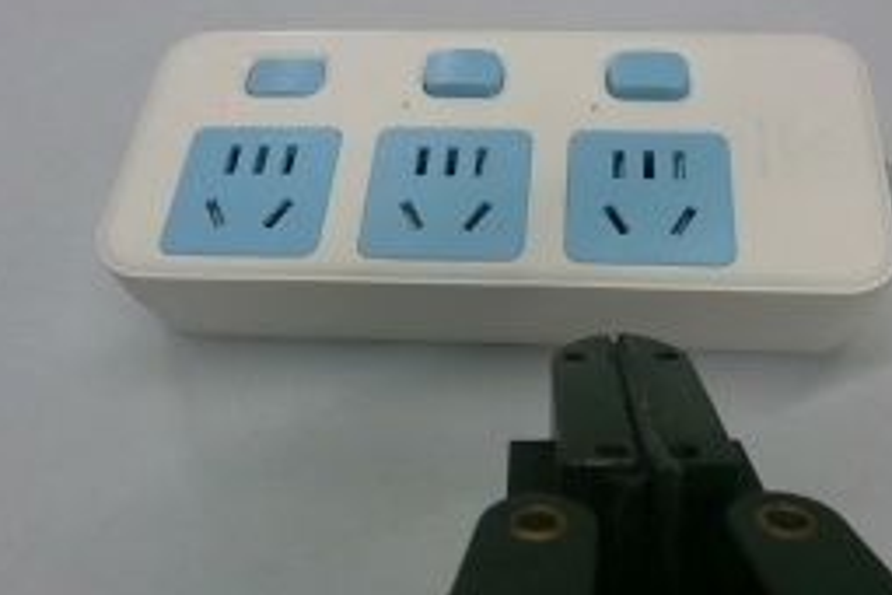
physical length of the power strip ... 0.163 m
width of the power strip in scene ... 0.073 m
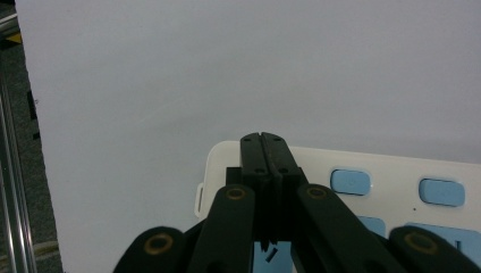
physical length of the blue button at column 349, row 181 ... 0.018 m
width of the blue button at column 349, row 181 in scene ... 0.011 m
